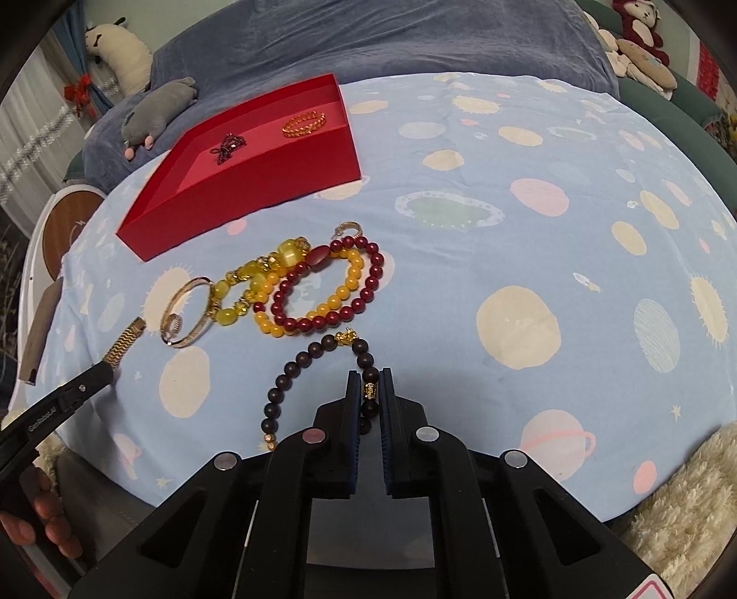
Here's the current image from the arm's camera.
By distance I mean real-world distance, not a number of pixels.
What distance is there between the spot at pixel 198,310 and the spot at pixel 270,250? 2.7 in
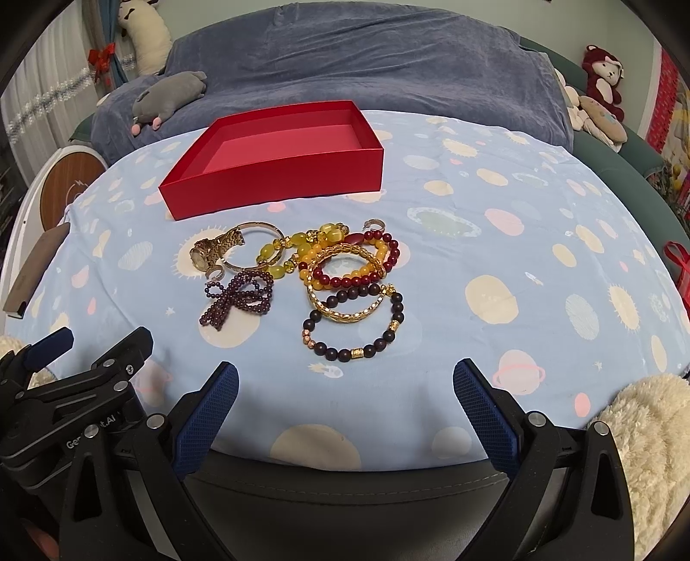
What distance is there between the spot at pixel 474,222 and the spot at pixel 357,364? 7.3 in
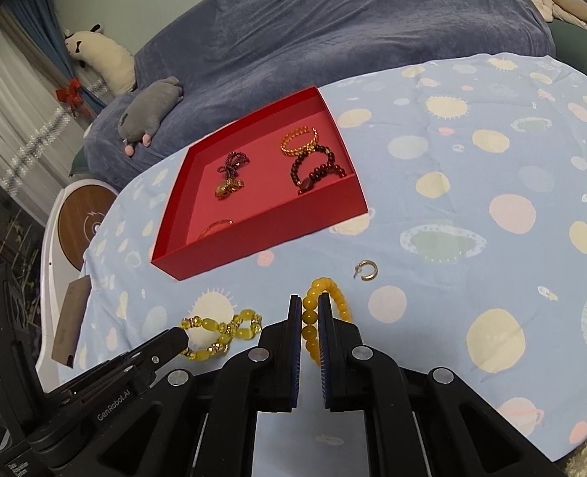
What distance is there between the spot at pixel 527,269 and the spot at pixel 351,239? 6.2 in
